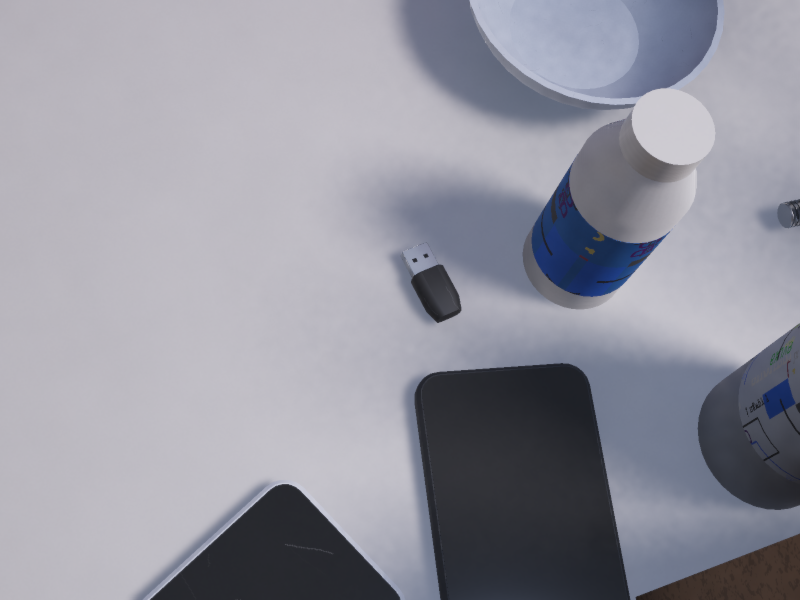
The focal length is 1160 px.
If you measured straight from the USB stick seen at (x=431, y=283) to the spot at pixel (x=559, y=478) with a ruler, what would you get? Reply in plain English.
The distance is about 9.4 cm.
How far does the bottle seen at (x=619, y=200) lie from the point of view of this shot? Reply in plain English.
Maybe 41.7 cm.
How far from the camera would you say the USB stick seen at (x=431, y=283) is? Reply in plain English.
47.9 cm, roughly.
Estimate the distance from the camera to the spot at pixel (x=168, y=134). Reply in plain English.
The spot at pixel (x=168, y=134) sits about 49.7 cm away.
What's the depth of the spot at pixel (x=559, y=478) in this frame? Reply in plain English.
The spot at pixel (x=559, y=478) sits about 45.9 cm away.
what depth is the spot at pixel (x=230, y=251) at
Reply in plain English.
I'd estimate 48.1 cm.
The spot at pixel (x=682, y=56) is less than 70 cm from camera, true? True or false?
True.
